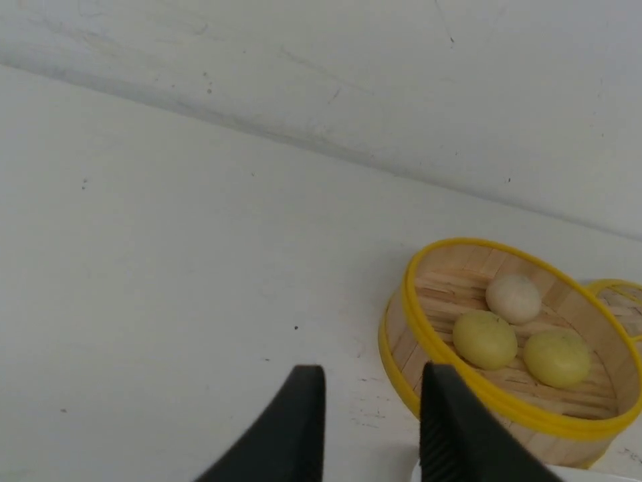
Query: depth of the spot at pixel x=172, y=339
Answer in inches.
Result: About 17.8 inches from the camera.
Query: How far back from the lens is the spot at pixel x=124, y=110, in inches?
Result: About 27.3 inches.
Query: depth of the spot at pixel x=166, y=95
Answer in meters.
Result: Close to 0.713 meters.
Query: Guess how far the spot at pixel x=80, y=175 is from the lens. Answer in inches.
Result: Depth: 22.7 inches.
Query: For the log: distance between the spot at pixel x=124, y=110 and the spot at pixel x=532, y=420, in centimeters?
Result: Straight line: 53.4 centimeters.
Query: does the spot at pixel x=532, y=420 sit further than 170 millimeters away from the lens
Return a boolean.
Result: true
